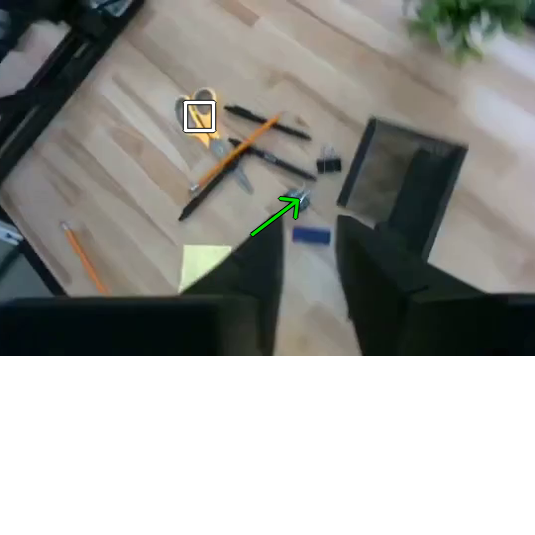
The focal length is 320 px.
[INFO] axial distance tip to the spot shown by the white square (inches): 15.8
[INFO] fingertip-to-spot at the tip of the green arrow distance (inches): 13.1
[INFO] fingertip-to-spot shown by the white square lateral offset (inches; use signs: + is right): -5.7
